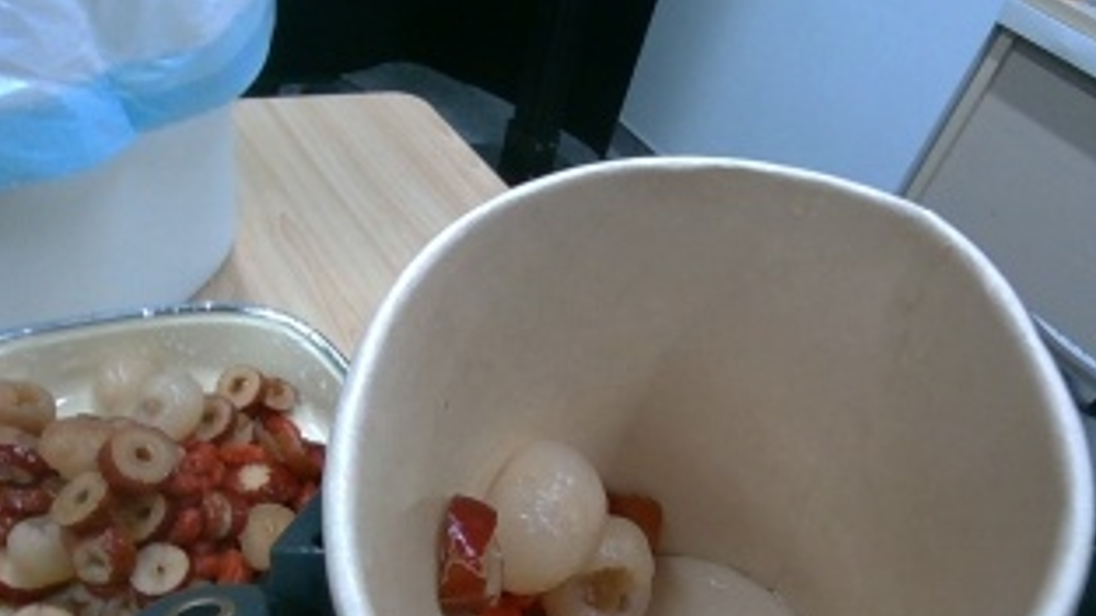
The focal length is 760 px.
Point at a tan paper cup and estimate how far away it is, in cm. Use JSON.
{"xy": [712, 316], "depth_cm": 11.8}
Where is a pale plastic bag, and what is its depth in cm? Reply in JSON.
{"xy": [22, 78], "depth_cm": 26.5}
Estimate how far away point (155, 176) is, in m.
0.361
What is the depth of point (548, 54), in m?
1.580
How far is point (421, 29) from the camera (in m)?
1.766
